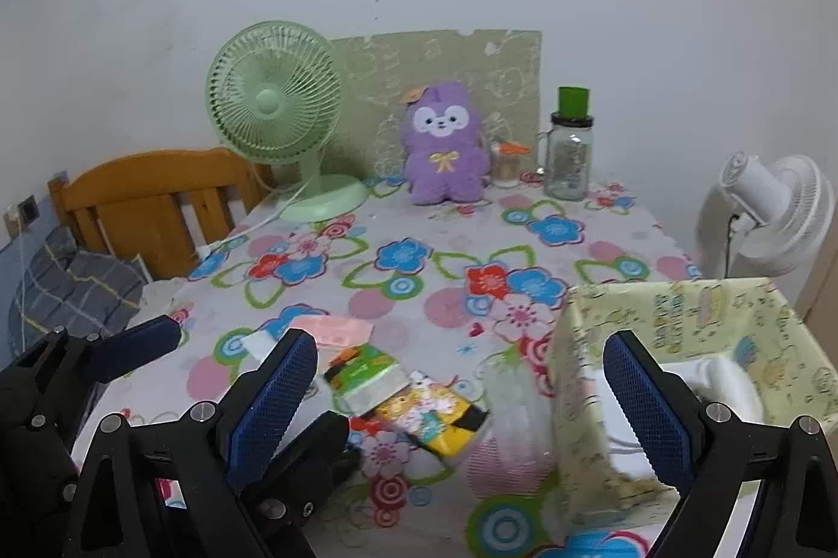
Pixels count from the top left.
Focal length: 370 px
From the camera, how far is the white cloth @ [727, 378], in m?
about 0.191 metres
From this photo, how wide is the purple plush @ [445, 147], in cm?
about 13.1 centimetres
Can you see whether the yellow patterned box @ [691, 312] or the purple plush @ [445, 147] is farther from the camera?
the purple plush
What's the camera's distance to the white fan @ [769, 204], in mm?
about 563 millimetres
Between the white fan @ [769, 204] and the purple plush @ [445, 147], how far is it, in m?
about 0.668 metres
